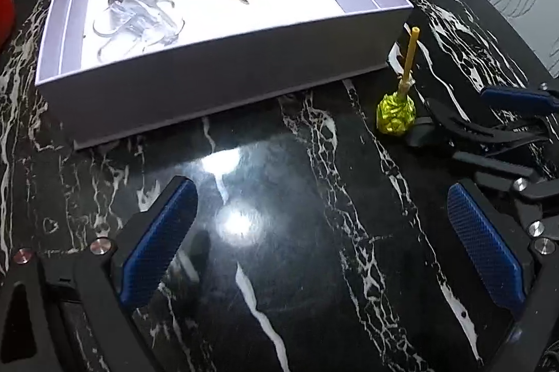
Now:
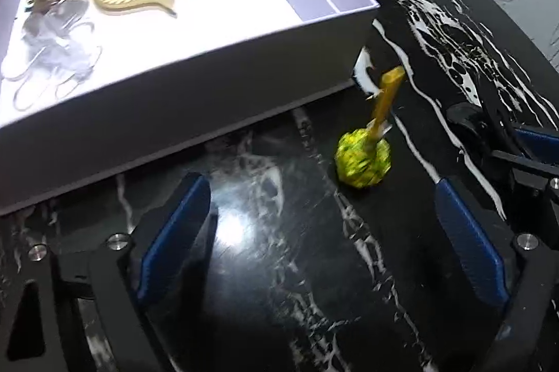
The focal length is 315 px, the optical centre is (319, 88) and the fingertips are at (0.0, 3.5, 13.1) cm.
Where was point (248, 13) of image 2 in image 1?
[304, 5]
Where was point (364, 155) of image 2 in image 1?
[394, 104]
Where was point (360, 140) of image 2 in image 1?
[392, 96]
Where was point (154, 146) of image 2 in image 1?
[234, 97]
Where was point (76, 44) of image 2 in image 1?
[164, 14]
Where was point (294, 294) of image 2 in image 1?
[344, 212]
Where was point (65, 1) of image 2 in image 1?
out of view
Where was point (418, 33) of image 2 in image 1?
[437, 34]
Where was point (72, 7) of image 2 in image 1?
out of view
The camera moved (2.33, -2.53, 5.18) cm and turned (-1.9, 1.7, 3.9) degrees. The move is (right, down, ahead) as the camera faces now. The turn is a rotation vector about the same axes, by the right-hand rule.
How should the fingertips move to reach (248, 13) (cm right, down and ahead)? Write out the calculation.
Same point in image 1: (304, 5)
Lens distortion: too large to triangulate
Depth ≈ 20.0 cm
Right of the camera ≈ -4.7 cm
Down from the camera ≈ -5.0 cm
From the fingertips = (right, down, depth) - fingertips = (-4.7, -5.0, 20.0) - (0.0, 3.5, 13.1) = (-4.7, -8.5, 6.9) cm
Would closing now pinch that exact spot? no
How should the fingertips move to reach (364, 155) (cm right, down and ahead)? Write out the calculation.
Same point in image 1: (394, 104)
Lens distortion: small
Without the rotation = (394, 104) rotated by (1.9, -1.7, -3.9) degrees = (385, 89)
Shift in y = 89 - 155 = -66 px
Pixels from centre = 89 - 88 = 1 px
Depth = (focal length × move down - pixels from centre × move ahead) / shift = (315 × (-2.53) - 1 × 5.18) / (-66) = (-796.95 - 5.18) / (-66) = -802.13 / (-66) = 12.2 cm
Right of the camera = (x - centre x) × depth / focal length = (364 - 319) × 12.2 / 315 = 1.7 cm
Down from the camera = (y - centre y) × depth / focal length = (155 - 88) × 12.2 / 315 = 2.6 cm
From the fingertips = (right, down, depth) - fingertips = (1.7, 2.6, 12.2) - (0.0, 3.5, 13.1) = (1.7, -0.9, -0.9) cm
Would closing now pinch that exact spot? maybe
